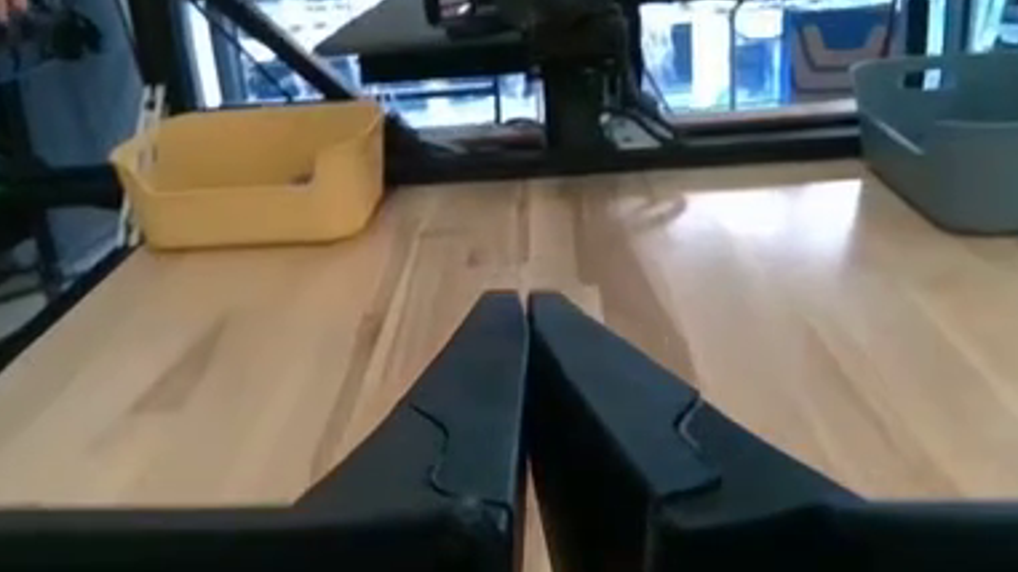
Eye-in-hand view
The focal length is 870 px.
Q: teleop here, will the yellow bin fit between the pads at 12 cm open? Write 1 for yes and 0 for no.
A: 0
